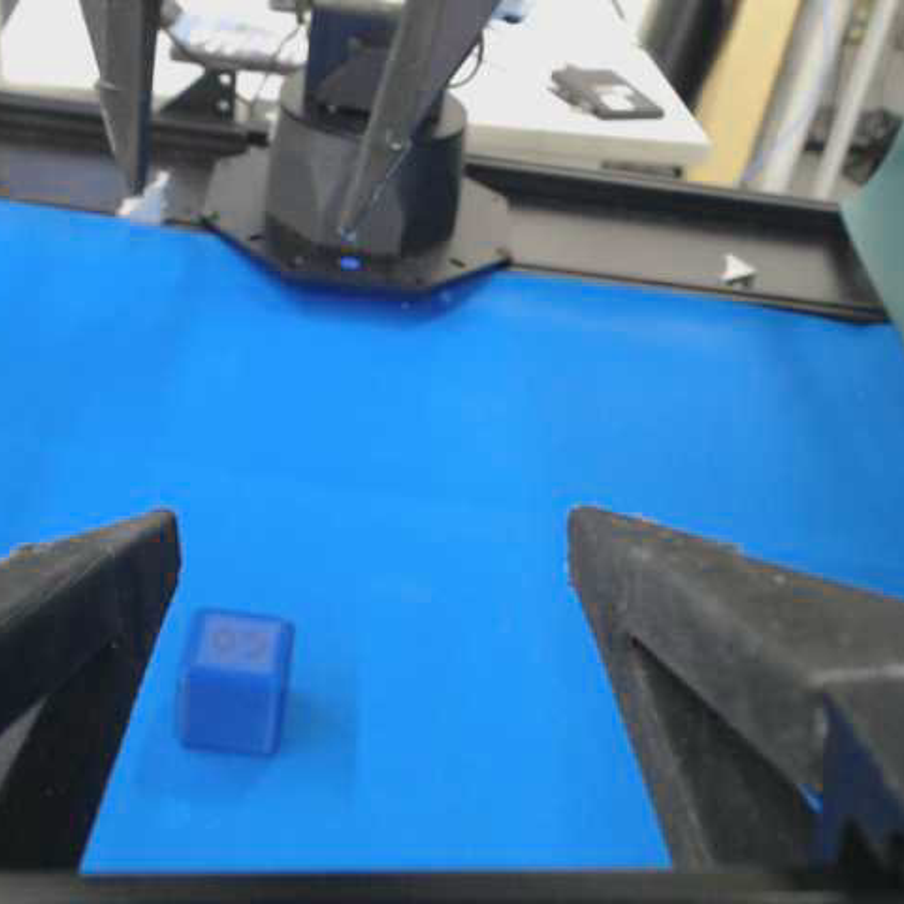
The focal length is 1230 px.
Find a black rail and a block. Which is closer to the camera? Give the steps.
Black rail: at (648, 206), depth ≈ 91.8 cm
Block: at (234, 680), depth ≈ 44.1 cm
Depths: 44.1 < 91.8
Closer to the camera: block
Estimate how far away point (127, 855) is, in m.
0.43
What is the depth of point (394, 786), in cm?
47.1
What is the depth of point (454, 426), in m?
0.66
